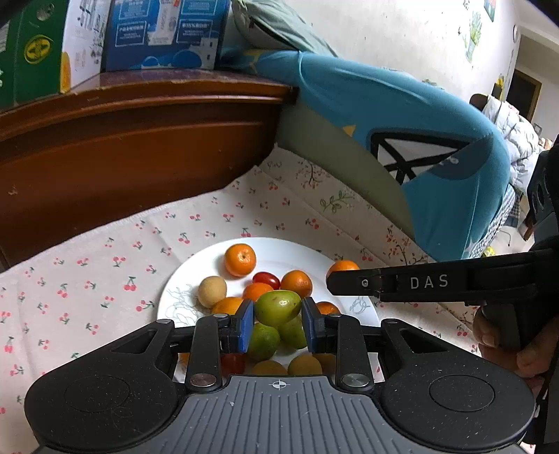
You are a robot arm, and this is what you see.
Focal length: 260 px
Operator: Determine whether the orange fruit located at (239,259) is narrower than 5.6cm.
Robot: yes
Operator: The orange fruit located at (239,259) or the cardboard box located at (150,34), farther from camera?
Robot: the cardboard box
Operator: Distance between the green fruit located at (276,308) and the orange fruit located at (239,259) please
Robot: 11.5cm
Operator: What is the distance between the camera and the green fruit located at (276,308)?
Robot: 14.4cm
